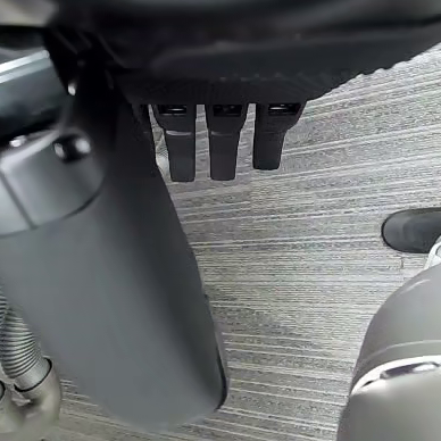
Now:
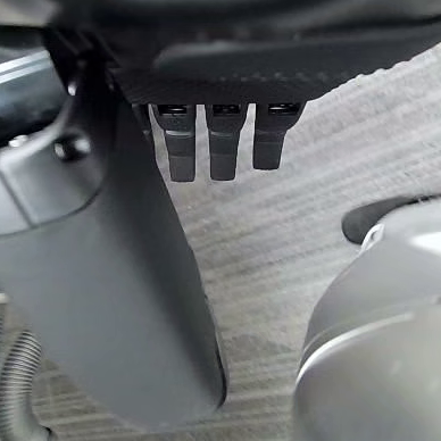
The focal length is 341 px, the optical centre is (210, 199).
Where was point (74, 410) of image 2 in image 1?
hidden
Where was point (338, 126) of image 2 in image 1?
[406, 122]
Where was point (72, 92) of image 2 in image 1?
on the gripper
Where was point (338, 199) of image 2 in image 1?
[384, 199]
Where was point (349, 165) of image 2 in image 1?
[407, 166]
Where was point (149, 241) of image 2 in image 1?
on the gripper
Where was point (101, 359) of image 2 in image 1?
on the gripper
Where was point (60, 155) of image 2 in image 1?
on the gripper
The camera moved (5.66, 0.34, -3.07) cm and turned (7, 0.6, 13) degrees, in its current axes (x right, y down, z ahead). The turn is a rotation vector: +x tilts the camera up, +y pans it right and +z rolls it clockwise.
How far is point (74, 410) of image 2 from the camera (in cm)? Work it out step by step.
Match in image 1: hidden, so can't triangulate
Depth by eye ≈ 80.3 cm
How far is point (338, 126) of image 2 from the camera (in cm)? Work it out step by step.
Match in image 1: (406, 122)
Lens distortion: small
With the camera's turn undone = (406, 122) rotated by (-7, -0.6, -13) degrees = (379, 125)
Shift in x = 379 - 338 = 41 px
Pixels from centre = 379 - 210 = 169 px
Depth = (focal length · move right - pixels from centre · move ahead) / shift = (341 · 5.66 - 169 · (-3.07)) / 41 = (1930.06 - (-518.83)) / 41 = 2448.89 / 41 = 59.7 cm
